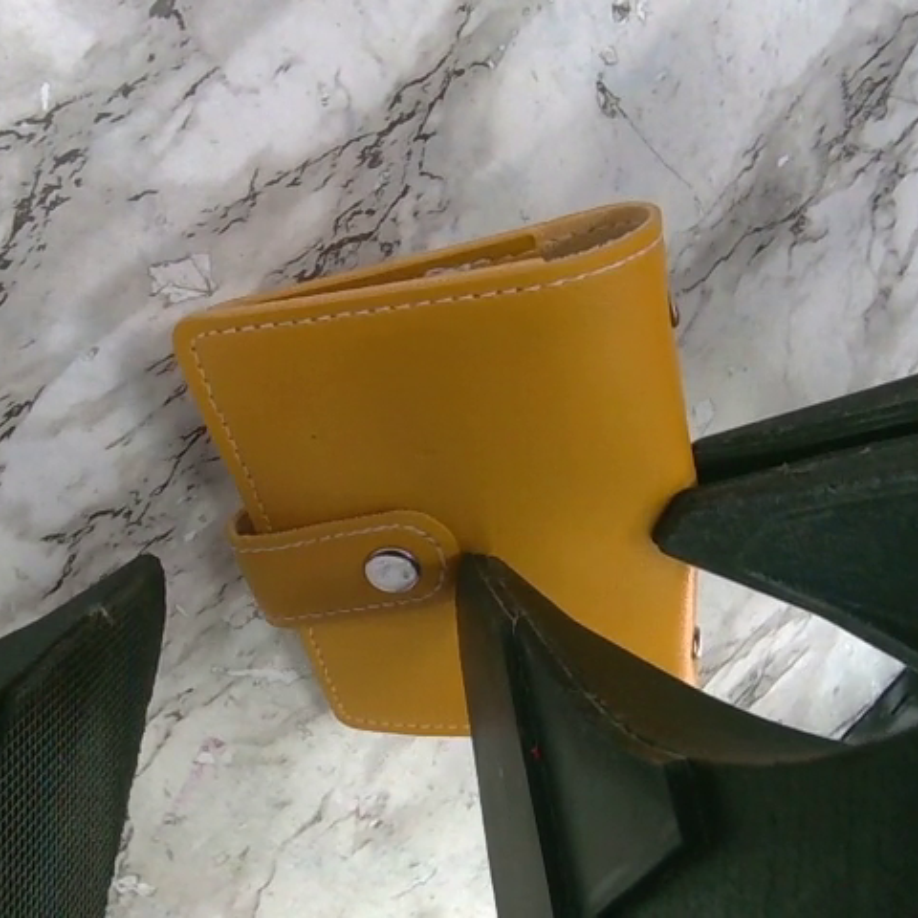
**Q: how far are the fingertips from the card holder seen at 435,393? Report lengths in millimeters.**
43 mm

